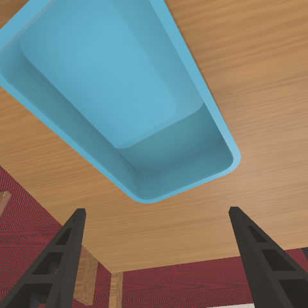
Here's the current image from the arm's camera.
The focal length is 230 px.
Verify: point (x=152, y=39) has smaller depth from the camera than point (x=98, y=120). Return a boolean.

true

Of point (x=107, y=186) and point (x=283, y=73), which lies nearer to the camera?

point (x=283, y=73)

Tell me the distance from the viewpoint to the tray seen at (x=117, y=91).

9.0 in

